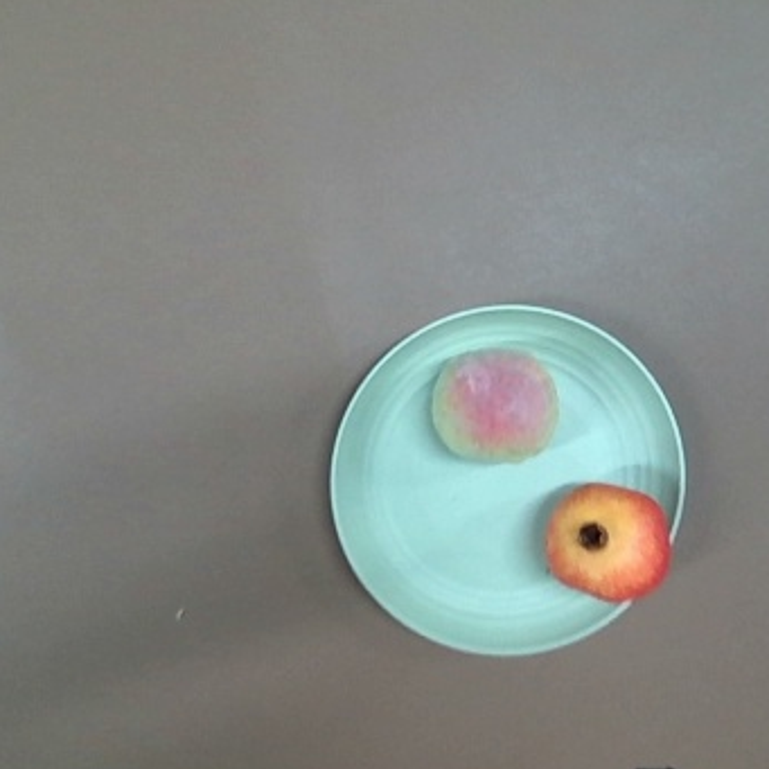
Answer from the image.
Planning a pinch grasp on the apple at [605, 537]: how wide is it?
73 mm.

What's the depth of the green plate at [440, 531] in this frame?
580 mm.

